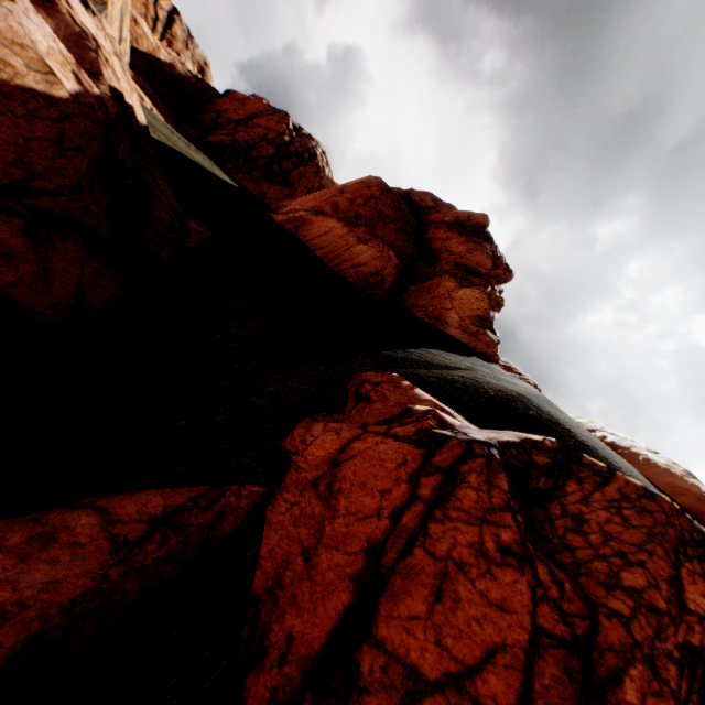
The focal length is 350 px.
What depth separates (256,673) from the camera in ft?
10.6

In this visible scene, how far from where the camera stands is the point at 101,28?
1224 centimetres

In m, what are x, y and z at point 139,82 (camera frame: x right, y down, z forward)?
(-14.08, -17.86, 23.28)

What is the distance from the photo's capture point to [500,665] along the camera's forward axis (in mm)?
2645

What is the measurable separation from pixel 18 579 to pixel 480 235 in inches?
797

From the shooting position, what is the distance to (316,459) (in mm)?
4738

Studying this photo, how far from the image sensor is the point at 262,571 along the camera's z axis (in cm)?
392

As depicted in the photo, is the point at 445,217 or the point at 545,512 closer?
the point at 545,512

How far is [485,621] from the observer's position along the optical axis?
2.88 metres

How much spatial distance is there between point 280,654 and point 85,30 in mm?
12855

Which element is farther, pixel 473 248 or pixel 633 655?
pixel 473 248

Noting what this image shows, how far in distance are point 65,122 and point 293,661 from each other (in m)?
9.04

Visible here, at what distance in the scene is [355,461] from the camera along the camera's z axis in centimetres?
455

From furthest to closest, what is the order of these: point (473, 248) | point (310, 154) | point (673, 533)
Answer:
1. point (310, 154)
2. point (473, 248)
3. point (673, 533)

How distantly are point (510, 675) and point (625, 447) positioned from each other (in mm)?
7417

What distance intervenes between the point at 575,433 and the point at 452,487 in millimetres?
4701

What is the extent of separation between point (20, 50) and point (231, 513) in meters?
8.17

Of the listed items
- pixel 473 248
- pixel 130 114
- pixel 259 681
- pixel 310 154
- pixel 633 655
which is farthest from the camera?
pixel 310 154

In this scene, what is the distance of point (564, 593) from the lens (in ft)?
9.70

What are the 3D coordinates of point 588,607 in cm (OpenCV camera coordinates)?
(192, 208, 287)

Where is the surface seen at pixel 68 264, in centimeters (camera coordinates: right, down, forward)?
(-510, -158, 634)

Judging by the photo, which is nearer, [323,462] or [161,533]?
[161,533]

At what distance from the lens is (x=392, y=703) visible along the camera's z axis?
2666 millimetres
